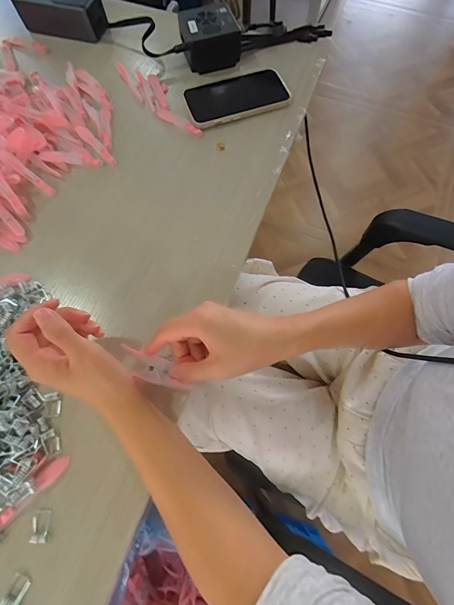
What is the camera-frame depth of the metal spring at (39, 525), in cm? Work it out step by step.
Edge pixels: (43, 509), (39, 545)
Real size across the line of sight: about 3.3 cm
Apparent size = sqrt((43 - 39)^2 + (545 - 509)^2) = 36 px
Focal length: about 310 px
Depth = focal length * real size / apparent size = 310 * 3.3 / 36 = 28.4 cm
